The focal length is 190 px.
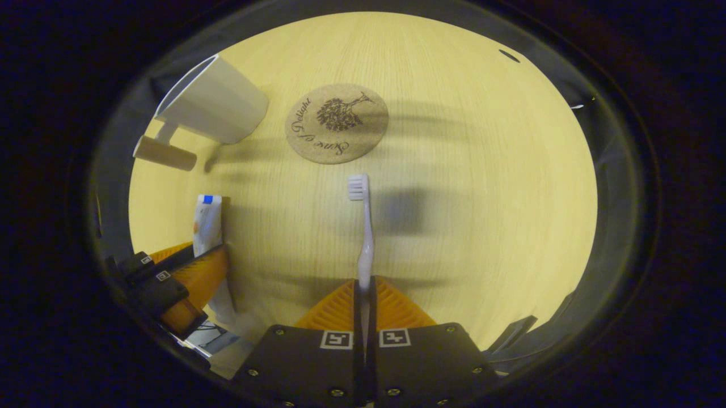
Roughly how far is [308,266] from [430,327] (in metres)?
0.12

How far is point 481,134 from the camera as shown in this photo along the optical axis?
0.14m

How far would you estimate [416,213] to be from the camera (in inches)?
5.63

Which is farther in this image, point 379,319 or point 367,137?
point 367,137

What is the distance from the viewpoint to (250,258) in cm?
15.1

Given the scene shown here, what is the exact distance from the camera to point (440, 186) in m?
0.14

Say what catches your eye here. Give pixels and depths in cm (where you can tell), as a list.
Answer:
- toothpaste [207,224]: 12.8 cm
- cup [212,107]
- coaster [337,123]: 14.5 cm
- pale toothbrush [366,257]: 14.1 cm
- desktop [482,198]: 14.0 cm

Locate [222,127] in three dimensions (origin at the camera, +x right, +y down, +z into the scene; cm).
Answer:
(-13.5, -8.7, 11.7)

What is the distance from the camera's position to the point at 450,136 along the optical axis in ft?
0.47

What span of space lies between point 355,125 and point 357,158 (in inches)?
1.39

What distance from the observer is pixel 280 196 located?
0.15m

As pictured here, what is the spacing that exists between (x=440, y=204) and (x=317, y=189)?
4.09 inches

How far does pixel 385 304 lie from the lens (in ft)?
0.33

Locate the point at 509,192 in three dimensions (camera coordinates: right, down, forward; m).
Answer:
(0.144, -0.018, 0.138)

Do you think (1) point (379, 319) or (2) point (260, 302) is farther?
(2) point (260, 302)

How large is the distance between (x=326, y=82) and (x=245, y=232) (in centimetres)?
20.0

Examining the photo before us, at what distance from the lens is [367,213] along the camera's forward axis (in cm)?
14.3
